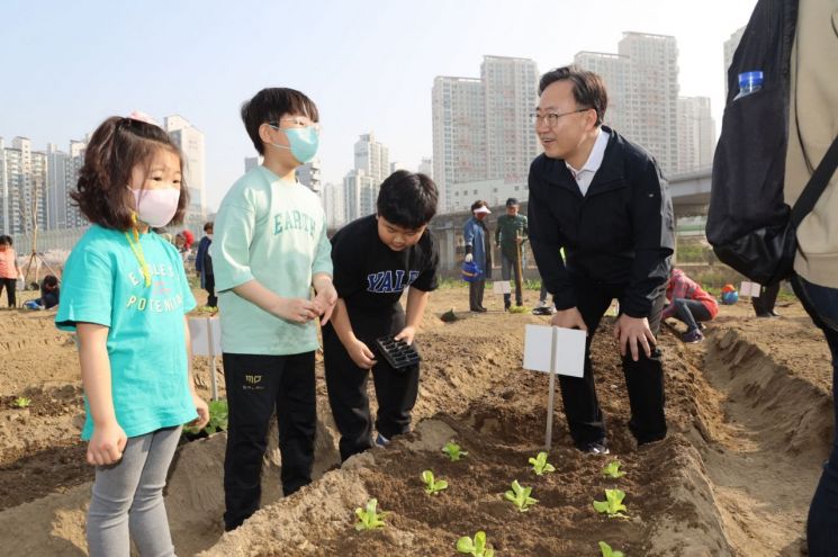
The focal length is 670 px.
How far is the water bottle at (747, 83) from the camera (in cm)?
176.6
